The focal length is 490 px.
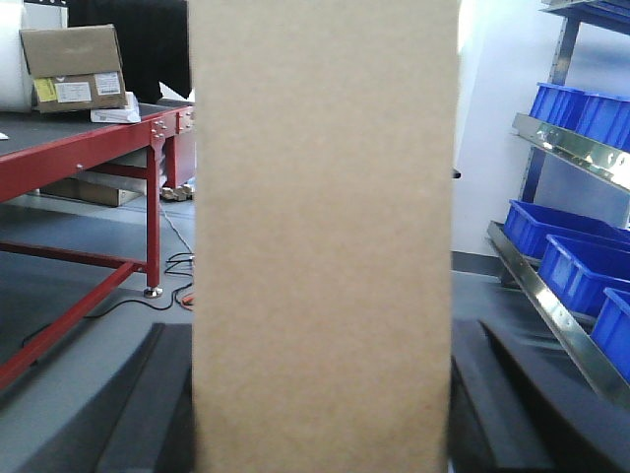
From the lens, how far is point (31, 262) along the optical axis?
7.651 feet

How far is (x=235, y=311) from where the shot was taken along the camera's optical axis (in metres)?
0.084

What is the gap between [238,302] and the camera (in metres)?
0.084

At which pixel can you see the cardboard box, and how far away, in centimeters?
(325, 236), 8.5 centimeters

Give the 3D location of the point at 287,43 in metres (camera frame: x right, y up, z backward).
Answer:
(-0.005, 0.030, -0.084)

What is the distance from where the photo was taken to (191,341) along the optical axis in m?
0.093

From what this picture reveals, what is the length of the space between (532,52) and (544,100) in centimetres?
28.0

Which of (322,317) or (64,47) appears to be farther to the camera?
(64,47)

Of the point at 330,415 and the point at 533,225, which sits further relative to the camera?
the point at 533,225

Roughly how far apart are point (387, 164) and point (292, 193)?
17 millimetres

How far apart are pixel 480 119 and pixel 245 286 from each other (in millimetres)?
2664

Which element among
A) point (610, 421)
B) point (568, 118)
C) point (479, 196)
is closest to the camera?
point (610, 421)

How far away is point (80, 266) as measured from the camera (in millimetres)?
2348

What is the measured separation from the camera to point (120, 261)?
2.270m

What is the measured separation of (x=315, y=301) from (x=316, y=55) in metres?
0.042

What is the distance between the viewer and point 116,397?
0.080 m

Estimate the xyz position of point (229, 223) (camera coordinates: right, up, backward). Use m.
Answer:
(-0.015, 0.000, -0.084)

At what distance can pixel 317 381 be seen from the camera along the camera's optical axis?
0.085 meters
